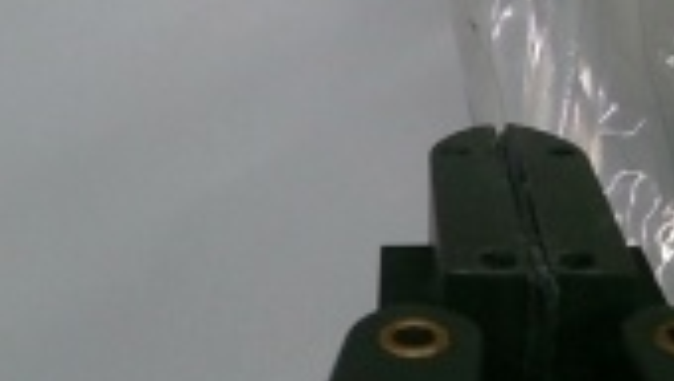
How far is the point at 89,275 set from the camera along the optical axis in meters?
0.240

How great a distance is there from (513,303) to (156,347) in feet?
0.530

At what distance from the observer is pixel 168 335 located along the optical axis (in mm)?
229

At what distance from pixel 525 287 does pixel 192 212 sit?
0.178m

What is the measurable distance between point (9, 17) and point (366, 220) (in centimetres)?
14.4

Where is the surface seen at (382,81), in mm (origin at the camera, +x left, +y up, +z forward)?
(-15, 35, 272)

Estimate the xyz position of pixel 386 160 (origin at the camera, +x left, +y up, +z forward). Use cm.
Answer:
(-1.5, 0.9, 25.6)

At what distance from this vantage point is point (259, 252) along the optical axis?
241 mm

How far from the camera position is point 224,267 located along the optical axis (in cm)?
23.9

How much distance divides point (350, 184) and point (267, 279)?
3.8 cm

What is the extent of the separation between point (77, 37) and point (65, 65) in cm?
1.2

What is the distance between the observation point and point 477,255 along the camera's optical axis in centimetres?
8.5

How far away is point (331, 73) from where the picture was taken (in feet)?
0.900

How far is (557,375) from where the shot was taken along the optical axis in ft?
0.266

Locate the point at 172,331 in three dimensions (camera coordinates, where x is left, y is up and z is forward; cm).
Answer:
(4.2, -3.6, 23.0)

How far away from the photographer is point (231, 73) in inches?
10.88

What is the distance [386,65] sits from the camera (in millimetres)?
275
